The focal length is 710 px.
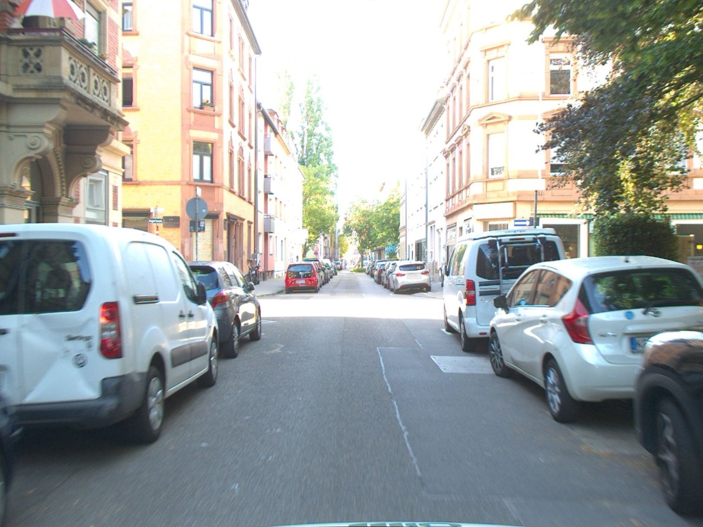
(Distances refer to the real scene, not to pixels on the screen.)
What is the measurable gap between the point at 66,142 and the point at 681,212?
2570 cm

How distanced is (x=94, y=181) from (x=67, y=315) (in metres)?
13.6

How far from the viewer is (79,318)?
5.36 m

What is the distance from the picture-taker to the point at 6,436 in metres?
4.04

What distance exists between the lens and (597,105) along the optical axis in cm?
1279

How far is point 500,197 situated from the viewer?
31711mm

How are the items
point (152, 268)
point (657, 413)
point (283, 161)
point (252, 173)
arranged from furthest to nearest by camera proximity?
point (283, 161) > point (252, 173) > point (152, 268) > point (657, 413)

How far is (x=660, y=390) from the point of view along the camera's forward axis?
474 centimetres

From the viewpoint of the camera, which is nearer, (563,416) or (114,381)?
(114,381)

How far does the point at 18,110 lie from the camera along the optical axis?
12.5 metres

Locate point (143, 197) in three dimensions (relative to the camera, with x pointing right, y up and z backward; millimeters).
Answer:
(-9561, 2890, -32924)

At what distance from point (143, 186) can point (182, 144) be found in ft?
8.53

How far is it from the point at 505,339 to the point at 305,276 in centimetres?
2616

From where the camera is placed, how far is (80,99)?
1286cm

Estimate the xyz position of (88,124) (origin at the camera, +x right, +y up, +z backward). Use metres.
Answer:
(-5.51, 2.78, -15.02)

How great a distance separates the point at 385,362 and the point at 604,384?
4.46 meters

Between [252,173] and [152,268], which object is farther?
[252,173]

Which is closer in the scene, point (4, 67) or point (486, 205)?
point (4, 67)

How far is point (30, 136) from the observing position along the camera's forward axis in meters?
12.6

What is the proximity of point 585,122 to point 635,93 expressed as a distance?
123 centimetres

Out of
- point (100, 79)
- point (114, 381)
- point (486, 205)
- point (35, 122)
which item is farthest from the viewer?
point (486, 205)

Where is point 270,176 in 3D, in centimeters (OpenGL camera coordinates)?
(-597, 611, -5260)

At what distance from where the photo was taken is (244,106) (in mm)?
40957
